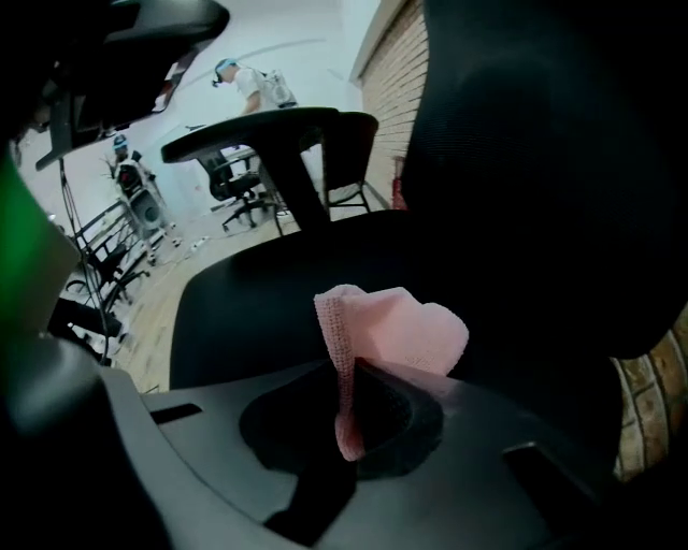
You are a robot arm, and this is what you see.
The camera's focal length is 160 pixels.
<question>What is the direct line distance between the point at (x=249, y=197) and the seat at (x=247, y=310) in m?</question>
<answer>2.02</answer>
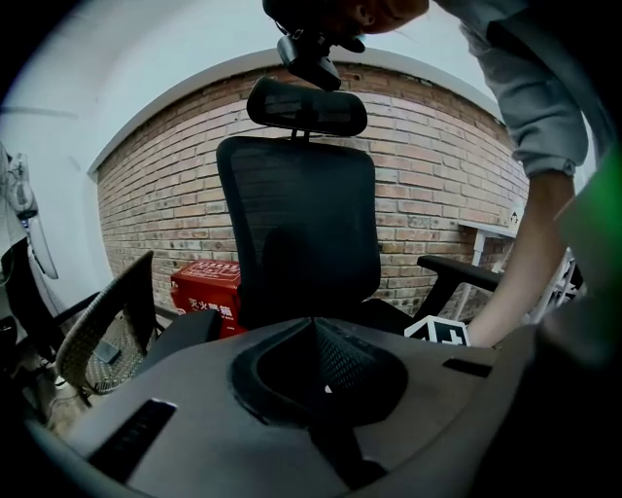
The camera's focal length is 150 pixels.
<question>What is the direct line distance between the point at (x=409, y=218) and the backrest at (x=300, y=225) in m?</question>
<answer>0.51</answer>
